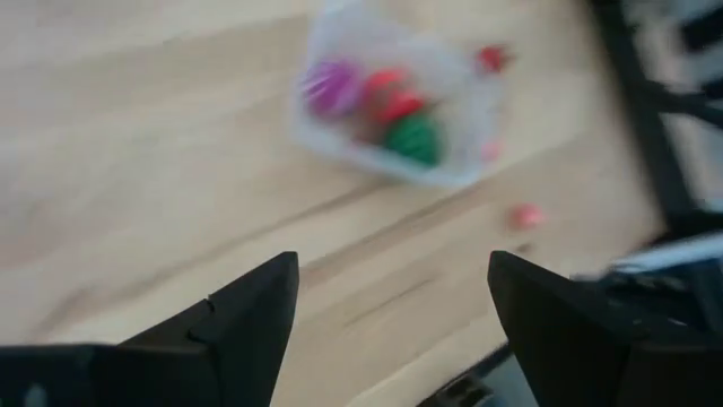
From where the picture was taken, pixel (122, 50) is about 31.1 cm away.
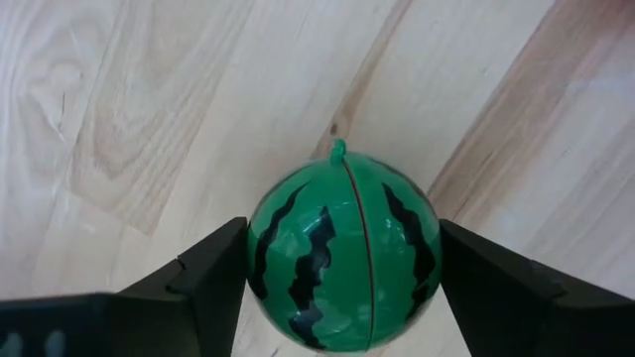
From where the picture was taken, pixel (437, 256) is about 9.0 cm away.
